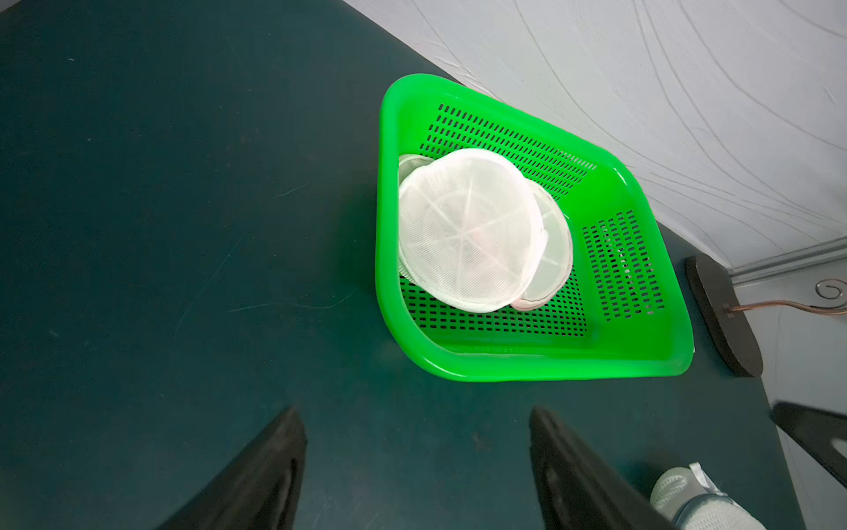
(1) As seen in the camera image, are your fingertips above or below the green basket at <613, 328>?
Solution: below
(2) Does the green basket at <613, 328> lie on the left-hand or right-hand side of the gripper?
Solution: right
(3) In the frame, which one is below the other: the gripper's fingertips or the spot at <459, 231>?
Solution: the gripper's fingertips
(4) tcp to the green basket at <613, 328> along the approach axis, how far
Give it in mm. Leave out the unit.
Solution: 240
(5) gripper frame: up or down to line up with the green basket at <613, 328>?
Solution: down
